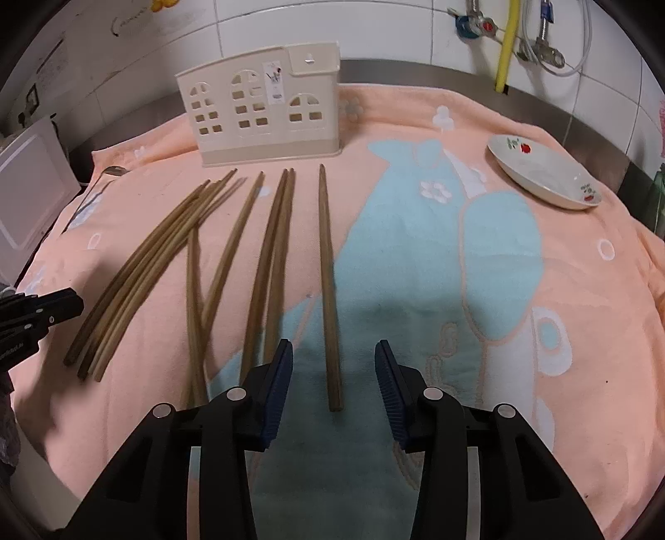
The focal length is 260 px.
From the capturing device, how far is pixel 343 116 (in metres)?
0.33

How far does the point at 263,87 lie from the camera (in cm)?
20.6

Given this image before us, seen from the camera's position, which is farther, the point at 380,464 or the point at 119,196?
the point at 119,196

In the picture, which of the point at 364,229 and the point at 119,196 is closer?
the point at 364,229

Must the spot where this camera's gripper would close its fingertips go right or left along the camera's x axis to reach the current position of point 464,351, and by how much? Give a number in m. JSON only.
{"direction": "right", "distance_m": 0.075}

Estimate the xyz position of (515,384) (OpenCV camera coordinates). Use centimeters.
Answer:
(10.8, 5.9, 11.2)

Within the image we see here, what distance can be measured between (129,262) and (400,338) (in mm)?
240

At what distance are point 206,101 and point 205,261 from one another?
0.673ft

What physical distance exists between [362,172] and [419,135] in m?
0.16

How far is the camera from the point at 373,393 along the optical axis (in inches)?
4.72

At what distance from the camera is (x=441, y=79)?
26.9 centimetres

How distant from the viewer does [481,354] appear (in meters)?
0.13

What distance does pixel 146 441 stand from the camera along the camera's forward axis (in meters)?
0.05

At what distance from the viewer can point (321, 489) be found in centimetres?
9.1

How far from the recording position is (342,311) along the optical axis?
0.493 ft

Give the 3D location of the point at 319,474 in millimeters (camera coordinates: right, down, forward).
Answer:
(-6, 90, 96)

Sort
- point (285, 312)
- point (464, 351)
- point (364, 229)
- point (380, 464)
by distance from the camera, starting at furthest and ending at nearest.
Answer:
point (364, 229)
point (285, 312)
point (464, 351)
point (380, 464)

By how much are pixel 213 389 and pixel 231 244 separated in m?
0.11

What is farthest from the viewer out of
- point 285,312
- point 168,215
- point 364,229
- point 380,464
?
point 168,215

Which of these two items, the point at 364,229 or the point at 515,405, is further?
the point at 364,229

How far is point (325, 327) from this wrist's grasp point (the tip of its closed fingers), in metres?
0.02

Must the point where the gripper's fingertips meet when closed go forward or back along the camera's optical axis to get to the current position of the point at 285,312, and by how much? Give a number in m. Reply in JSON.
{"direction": "forward", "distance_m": 0.023}

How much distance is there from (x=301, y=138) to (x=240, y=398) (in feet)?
0.91

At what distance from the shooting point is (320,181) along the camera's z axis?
23.8 centimetres

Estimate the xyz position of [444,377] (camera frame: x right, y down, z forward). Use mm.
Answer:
(60, 51, 121)

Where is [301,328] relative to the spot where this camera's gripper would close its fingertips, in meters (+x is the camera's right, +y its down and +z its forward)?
(-0.018, -0.010, 0.016)

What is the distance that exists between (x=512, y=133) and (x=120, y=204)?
610 millimetres
